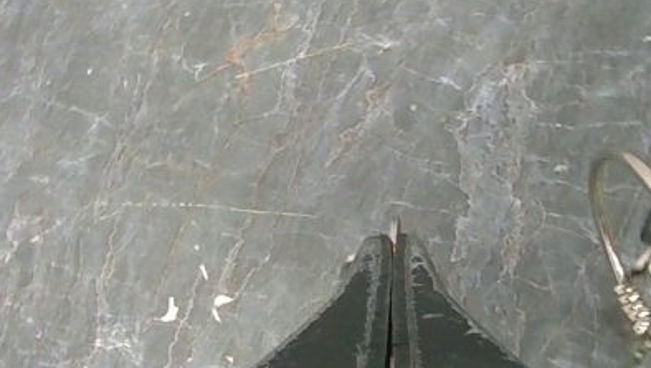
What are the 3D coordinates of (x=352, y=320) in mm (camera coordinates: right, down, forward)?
(4, 19, 100)

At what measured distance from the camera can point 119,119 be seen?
386mm

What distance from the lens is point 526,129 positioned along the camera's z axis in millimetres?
305

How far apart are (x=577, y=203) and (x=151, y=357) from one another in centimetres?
19.5

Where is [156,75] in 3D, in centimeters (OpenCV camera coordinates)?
(-8.9, -5.8, 39.0)

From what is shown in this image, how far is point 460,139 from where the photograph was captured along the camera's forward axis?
31.4cm

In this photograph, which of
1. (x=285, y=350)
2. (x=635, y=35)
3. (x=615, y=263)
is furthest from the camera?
(x=635, y=35)

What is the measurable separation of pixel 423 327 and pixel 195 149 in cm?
27.8

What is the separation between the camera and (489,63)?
0.325 metres

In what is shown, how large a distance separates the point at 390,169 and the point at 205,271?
9.6cm

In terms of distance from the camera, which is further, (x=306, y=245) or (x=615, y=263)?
(x=306, y=245)

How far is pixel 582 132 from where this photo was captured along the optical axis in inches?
11.66

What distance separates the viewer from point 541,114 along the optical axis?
1.004ft

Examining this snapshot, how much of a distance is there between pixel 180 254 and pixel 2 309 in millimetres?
95

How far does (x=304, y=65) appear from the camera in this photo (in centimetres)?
36.0

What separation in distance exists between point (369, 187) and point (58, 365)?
6.38 inches

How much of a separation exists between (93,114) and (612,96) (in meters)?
0.265

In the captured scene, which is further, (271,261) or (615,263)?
(271,261)

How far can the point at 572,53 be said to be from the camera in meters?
0.312

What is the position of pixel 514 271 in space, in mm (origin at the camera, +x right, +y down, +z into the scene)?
(77, 35, 283)

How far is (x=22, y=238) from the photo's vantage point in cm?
37.6

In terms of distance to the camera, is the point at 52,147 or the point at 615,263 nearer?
the point at 615,263

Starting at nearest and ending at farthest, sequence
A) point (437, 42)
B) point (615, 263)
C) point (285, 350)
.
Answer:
point (285, 350) → point (615, 263) → point (437, 42)
